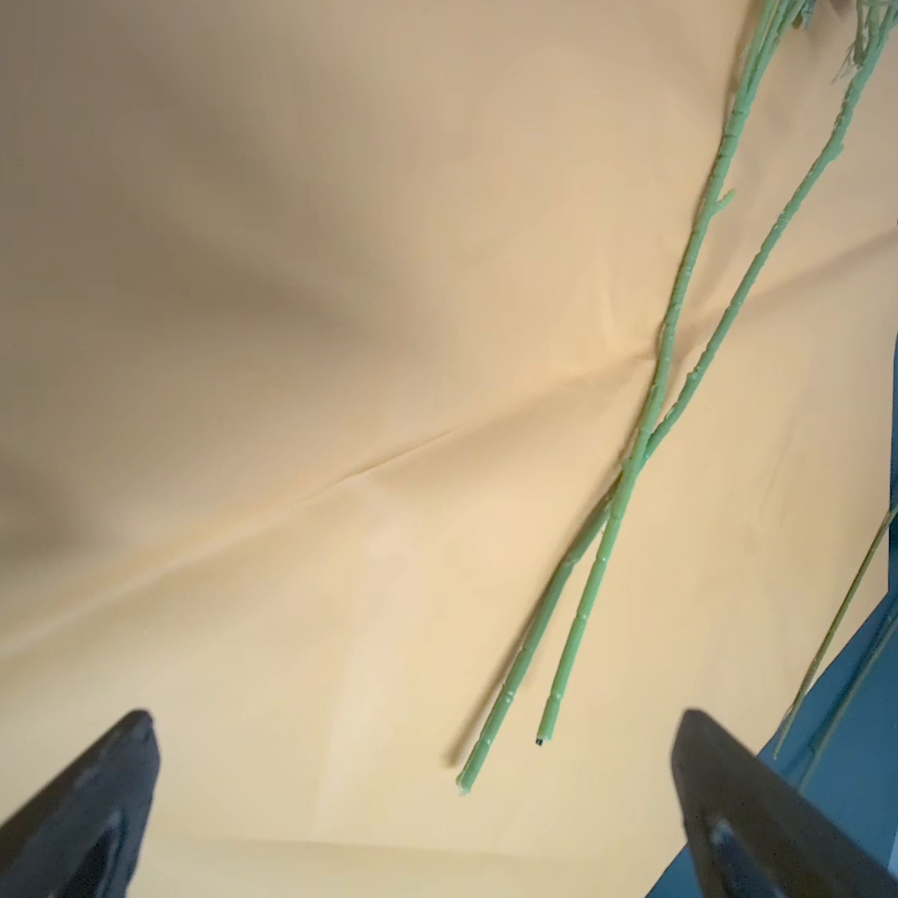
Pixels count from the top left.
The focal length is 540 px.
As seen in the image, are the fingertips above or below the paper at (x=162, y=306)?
below
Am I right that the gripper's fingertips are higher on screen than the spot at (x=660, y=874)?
yes
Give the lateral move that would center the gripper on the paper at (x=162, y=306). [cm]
left by 5.9 cm
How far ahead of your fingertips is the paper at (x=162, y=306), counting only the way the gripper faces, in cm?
6.9 cm
